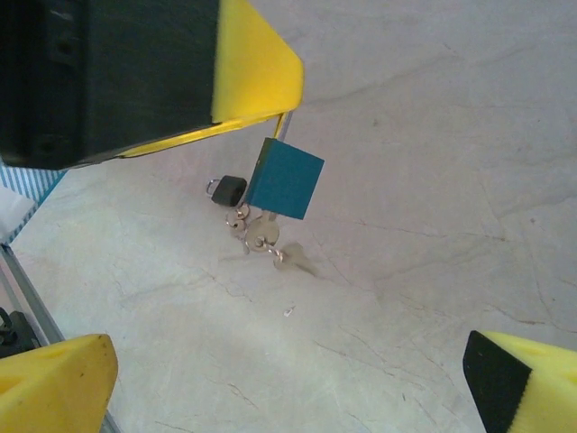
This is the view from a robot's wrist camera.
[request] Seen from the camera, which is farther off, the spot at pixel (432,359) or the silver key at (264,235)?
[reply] silver key at (264,235)
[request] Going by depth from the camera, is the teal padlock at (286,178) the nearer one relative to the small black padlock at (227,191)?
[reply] Yes.
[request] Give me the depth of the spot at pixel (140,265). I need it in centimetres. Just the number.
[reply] 39.2
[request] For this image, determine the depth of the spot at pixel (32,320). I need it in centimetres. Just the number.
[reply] 43.8
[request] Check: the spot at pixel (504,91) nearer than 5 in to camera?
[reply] No.
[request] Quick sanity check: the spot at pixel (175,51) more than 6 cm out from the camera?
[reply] Yes.
